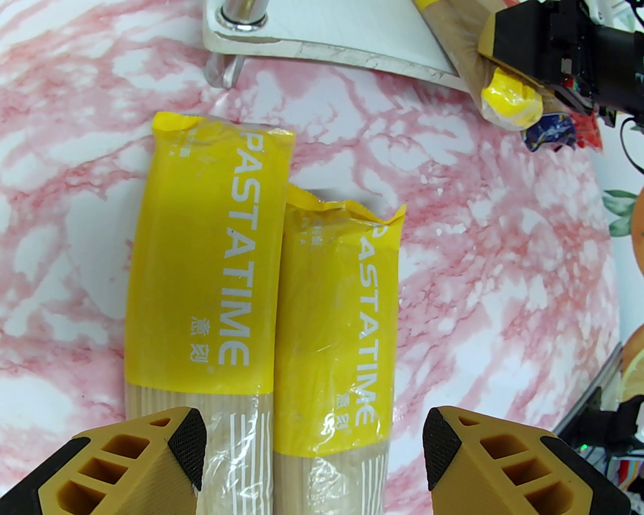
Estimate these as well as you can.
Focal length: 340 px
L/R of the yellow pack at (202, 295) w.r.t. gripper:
Left.
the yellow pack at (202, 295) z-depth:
0.159 m.
